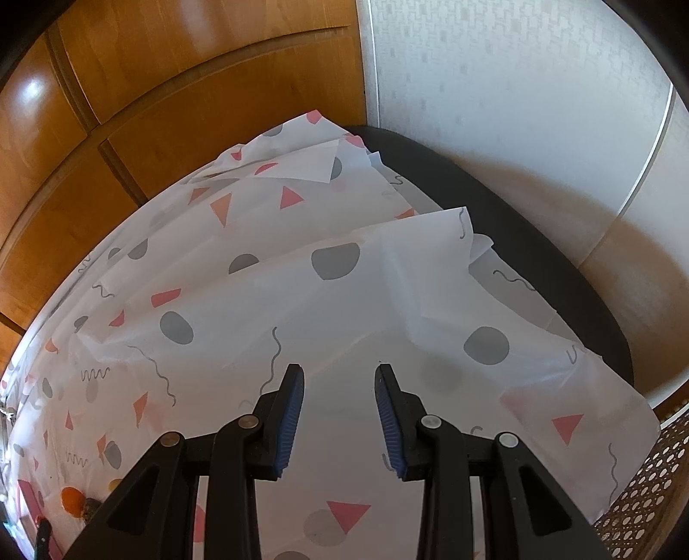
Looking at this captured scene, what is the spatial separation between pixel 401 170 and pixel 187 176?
0.940ft

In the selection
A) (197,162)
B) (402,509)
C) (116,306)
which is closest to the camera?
(402,509)

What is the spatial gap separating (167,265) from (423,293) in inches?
9.65

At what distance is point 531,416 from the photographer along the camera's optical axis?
14.1cm

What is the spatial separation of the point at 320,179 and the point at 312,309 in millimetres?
145

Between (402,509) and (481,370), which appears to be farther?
(481,370)

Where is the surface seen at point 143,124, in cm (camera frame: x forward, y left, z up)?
(20.6, 24.5, 22.1)

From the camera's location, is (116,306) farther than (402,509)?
Yes

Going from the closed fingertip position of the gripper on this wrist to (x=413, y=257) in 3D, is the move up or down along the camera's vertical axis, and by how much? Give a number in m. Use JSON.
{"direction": "up", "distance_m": 0.064}

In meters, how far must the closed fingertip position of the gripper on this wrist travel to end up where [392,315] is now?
0.064

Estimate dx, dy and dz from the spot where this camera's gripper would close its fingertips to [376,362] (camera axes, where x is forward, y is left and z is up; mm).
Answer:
(49, -25, -6)

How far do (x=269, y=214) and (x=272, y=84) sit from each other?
215 mm

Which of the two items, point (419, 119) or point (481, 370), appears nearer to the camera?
point (481, 370)

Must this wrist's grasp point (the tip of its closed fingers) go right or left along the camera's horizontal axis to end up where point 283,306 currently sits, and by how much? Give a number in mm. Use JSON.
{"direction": "left", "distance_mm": 38}

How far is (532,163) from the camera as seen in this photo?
20.5cm

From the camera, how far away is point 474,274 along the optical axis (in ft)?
0.684

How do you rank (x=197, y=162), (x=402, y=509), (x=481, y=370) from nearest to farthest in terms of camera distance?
1. (x=402, y=509)
2. (x=481, y=370)
3. (x=197, y=162)

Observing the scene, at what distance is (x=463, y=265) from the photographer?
0.196 m

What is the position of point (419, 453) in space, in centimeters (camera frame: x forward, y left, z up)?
(6.6, -2.3, -4.4)

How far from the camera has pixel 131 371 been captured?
196 mm

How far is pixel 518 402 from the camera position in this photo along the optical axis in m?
0.148

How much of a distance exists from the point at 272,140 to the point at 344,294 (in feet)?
0.681

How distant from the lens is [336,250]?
0.531 feet

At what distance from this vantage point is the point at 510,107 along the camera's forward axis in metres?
0.183

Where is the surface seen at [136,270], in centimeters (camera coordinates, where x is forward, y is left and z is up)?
(22.2, 21.8, 3.3)

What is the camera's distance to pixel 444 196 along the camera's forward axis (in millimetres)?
259

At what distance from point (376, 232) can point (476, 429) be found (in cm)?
14.8
